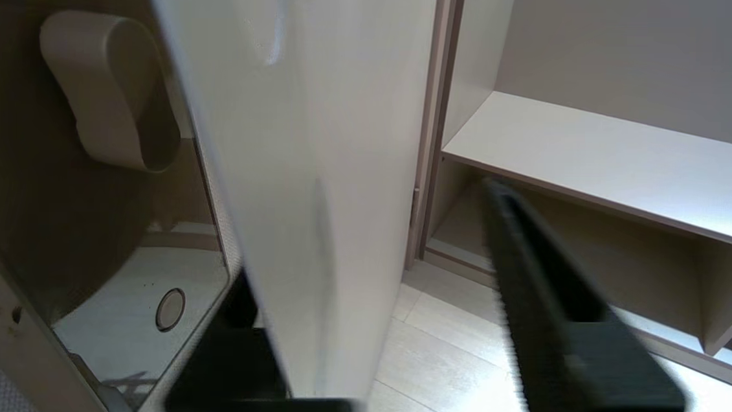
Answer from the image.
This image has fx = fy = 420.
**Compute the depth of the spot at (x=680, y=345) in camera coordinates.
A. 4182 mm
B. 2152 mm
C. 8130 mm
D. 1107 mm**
D.

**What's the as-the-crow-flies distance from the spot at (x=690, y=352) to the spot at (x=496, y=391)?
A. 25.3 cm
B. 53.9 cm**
B.

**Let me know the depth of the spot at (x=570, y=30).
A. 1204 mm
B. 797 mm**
A.

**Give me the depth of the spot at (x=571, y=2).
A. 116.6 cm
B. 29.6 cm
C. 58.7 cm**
A.

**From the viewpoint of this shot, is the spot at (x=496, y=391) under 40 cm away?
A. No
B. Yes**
A.

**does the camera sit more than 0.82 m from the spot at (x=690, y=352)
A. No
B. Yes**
B.

